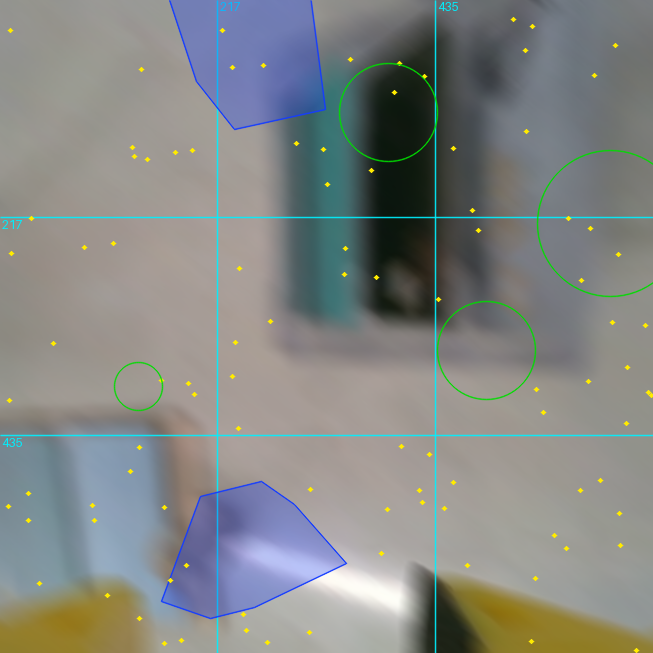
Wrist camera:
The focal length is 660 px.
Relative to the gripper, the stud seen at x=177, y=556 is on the left.
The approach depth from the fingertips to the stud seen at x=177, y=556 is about 15.0 cm.
